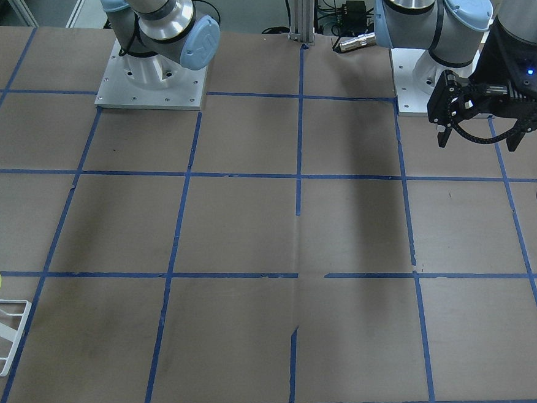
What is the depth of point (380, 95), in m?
1.103
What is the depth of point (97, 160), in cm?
96.7
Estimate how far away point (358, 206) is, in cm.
93.8
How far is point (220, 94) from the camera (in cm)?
108.5
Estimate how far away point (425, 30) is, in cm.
94.3
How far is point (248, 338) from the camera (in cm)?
79.0
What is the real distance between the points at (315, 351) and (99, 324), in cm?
40.2
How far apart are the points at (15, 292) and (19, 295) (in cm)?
1.4
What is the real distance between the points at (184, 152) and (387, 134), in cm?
48.2
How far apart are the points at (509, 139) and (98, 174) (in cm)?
84.4
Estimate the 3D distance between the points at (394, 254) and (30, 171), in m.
0.818
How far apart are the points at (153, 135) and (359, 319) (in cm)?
64.1
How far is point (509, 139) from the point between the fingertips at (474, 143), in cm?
4.4
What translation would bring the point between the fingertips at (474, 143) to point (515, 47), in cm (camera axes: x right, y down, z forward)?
-1.5, -6.4, -15.9
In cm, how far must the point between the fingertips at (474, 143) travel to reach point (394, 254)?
37.4
